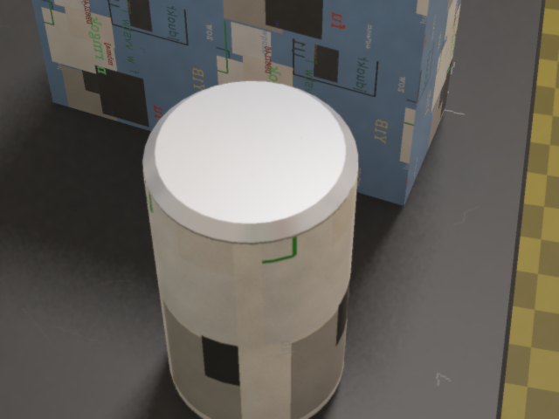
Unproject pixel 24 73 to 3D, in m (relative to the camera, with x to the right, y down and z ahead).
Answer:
(-0.118, -0.063, 0.566)

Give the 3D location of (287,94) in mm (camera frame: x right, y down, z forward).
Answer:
(3, -36, 387)

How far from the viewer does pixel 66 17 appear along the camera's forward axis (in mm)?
506

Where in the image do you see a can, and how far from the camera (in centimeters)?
(252, 247), 35.6 centimeters

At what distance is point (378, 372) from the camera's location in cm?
46.4

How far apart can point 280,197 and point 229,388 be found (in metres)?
0.091

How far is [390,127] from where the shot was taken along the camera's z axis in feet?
1.580

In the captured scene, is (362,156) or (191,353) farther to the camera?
(362,156)

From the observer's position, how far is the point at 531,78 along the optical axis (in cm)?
56.3

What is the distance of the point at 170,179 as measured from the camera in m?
0.365

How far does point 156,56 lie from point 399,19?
11.4cm

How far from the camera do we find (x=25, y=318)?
0.480 m

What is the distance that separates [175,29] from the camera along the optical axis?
1.596 feet

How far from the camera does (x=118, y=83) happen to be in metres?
0.525

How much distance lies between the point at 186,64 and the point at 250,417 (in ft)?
0.495

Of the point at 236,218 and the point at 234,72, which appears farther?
the point at 234,72

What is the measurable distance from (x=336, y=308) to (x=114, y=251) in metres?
0.128

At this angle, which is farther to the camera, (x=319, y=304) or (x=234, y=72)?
(x=234, y=72)
